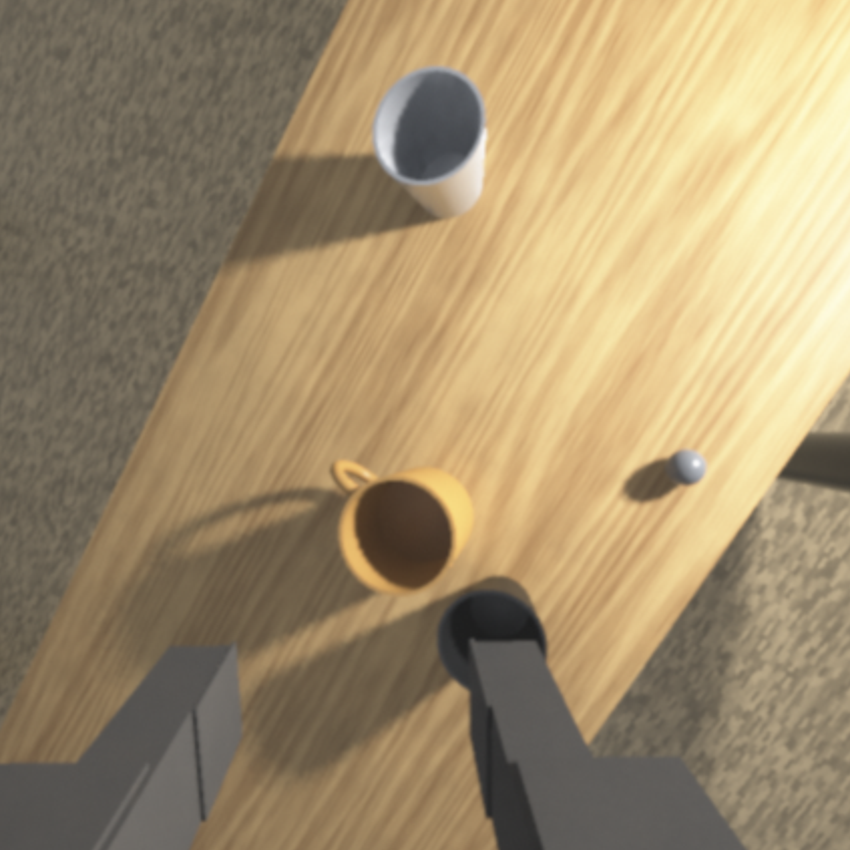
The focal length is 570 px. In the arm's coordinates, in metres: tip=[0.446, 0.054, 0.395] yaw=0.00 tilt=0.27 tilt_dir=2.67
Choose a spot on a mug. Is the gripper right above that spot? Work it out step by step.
Mug: pixel (402, 527)
Where the gripper would land: (497, 490)
Gap right in the picture ≈ -0.084 m
Gap up in the picture ≈ -0.034 m
Picture right, in the arm's axes = (cos(yaw), sin(yaw)) = (cos(0.00), sin(0.00)) = (1.000, 0.000)
Picture up, in the arm's axes = (-sin(yaw), cos(yaw)) = (0.000, 1.000)
Move = gap right × picture right + gap up × picture up = -0.084 × (1.000, 0.000) + (-0.034) × (0.000, 1.000) = (-0.084, -0.034) m
Target = tip + move = (0.446, 0.054) + (-0.084, -0.034) = (0.362, 0.020) m
Length of the move = √((-0.084)² + (-0.034)²) = 0.091 m
Lined up (within 0.02 m)? 0.091 ≥ 0.02, so no
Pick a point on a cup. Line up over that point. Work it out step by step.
Cup: pixel (487, 621)
Where the gripper would land: (497, 490)
Gap right in the picture ≈ -0.010 m
Gap up in the picture ≈ -0.115 m
Picture right, in the arm's axes = (cos(yaw), sin(yaw)) = (cos(0.00), sin(0.00)) = (1.000, 0.000)
Picture up, in the arm's axes = (-sin(yaw), cos(yaw)) = (0.000, 1.000)
Move = gap right × picture right + gap up × picture up = -0.010 × (1.000, 0.000) + (-0.115) × (0.000, 1.000) = (-0.010, -0.115) m
Target = tip + move = (0.446, 0.054) + (-0.010, -0.115) = (0.436, -0.061) m
Length of the move = √((-0.010)² + (-0.115)²) = 0.115 m
Lined up before moving (within 0.02 m)? 0.115 ≥ 0.02, so no
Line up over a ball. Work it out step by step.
Ball: pixel (686, 467)
Where the gripper would land: (497, 490)
Gap right in the picture ≈ 0.142 m
Gap up in the picture ≈ 0.021 m
Picture right, in the arm's axes = (cos(yaw), sin(yaw)) = (cos(0.00), sin(0.00)) = (1.000, 0.000)
Picture up, in the arm's axes = (-sin(yaw), cos(yaw)) = (0.000, 1.000)
Move = gap right × picture right + gap up × picture up = 0.142 × (1.000, 0.000) + 0.021 × (0.000, 1.000) = (0.142, 0.021) m
Target = tip + move = (0.446, 0.054) + (0.142, 0.021) = (0.588, 0.075) m
Length of the move = √(0.142² + 0.021²) = 0.144 m
Lined up before moving (within 0.02 m)? 0.144 ≥ 0.02, so no
